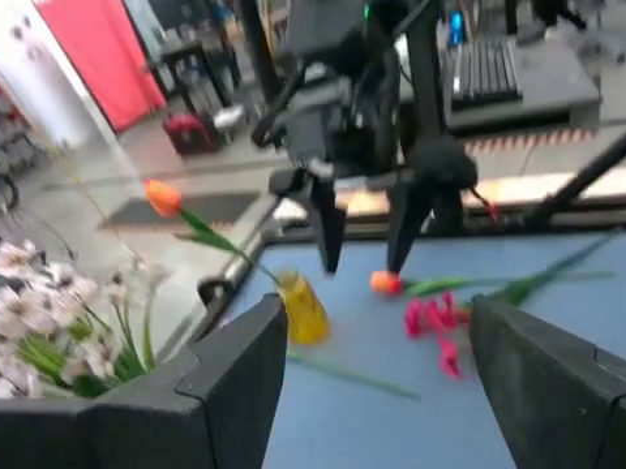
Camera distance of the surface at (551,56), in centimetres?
105.5 cm
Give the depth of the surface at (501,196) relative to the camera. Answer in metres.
0.743 m
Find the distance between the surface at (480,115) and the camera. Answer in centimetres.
91.1 cm
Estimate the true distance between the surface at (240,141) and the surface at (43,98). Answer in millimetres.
2498 mm
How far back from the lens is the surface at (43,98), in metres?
4.965 m
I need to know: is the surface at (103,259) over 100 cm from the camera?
yes
